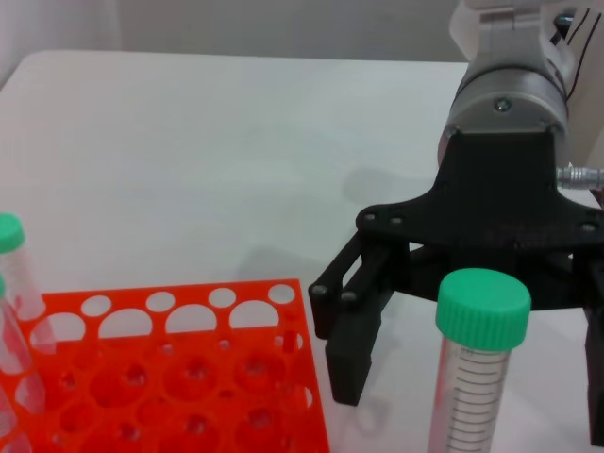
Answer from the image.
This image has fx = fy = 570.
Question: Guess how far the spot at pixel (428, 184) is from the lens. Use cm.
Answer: Somewhere near 54.2 centimetres.

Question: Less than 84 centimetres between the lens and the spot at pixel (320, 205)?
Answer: yes

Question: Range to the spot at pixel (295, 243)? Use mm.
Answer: The spot at pixel (295, 243) sits about 472 millimetres away.

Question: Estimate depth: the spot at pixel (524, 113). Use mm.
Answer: Looks like 283 millimetres.

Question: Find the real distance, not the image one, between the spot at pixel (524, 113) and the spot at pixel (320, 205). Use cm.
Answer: Straight line: 24.7 centimetres.

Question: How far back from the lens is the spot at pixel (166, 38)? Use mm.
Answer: Close to 1059 millimetres.

